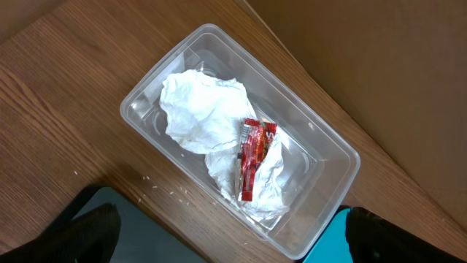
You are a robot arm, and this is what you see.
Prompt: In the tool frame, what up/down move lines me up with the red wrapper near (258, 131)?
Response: Down by 103 millimetres

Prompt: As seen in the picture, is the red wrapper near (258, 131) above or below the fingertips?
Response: Above

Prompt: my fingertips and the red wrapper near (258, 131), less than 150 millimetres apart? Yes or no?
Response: No

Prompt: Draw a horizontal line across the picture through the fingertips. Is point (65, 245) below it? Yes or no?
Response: Yes

